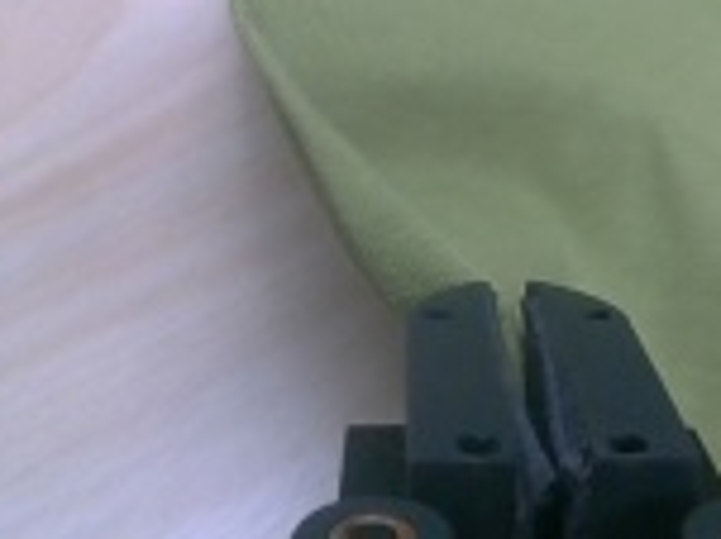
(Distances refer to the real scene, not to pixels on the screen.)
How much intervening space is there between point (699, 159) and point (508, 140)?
30mm

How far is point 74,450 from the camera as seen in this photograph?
143 millimetres

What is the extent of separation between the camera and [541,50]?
17.4 centimetres

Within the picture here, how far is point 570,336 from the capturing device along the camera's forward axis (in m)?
0.102

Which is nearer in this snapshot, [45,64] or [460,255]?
[460,255]

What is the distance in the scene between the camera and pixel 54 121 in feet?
0.557

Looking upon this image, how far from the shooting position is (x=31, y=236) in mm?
160

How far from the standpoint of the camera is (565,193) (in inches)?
6.42

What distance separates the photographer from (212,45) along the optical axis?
17.8cm

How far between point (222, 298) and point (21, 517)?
0.041 metres

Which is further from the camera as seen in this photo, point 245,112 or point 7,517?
point 245,112

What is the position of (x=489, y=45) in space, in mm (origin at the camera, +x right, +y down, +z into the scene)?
(22, -37, 173)

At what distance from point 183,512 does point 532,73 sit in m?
0.089

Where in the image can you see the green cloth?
[637,69]

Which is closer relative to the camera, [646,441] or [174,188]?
[646,441]

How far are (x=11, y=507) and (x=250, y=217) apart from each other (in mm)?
55

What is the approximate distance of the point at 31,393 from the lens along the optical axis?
0.483 ft

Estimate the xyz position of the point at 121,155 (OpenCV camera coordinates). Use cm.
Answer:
(-3.8, -1.8, 16.7)
